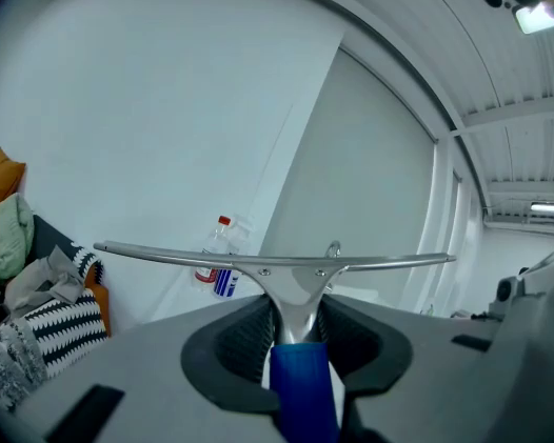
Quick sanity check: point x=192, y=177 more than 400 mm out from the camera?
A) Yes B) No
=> A)
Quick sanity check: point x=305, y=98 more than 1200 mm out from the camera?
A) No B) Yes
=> A)
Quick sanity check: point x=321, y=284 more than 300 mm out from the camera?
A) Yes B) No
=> B)
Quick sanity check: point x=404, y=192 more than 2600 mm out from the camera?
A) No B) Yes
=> A)
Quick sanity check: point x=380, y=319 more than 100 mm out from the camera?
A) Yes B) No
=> B)
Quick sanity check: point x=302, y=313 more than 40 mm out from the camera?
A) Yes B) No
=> A)
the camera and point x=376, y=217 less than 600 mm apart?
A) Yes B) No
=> B)
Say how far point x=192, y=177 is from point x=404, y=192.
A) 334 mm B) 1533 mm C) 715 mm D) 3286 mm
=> B)
